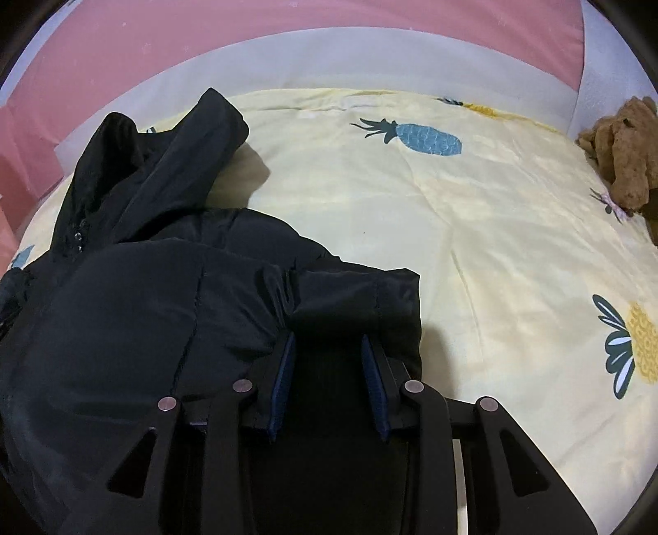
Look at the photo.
### Which of the surface at (x=348, y=251) or the surface at (x=263, y=364) is the shorter distance from the camera?
the surface at (x=263, y=364)

### Out of the surface at (x=266, y=155) and the bed at pixel (x=473, y=231), which one is the farther away?
the surface at (x=266, y=155)

### Report the depth value at the surface at (x=313, y=172). (Unit: m)
0.257 metres

### What's the 3D distance the surface at (x=313, y=172) to the bed at pixel (x=473, y=231) in m?
0.172 metres

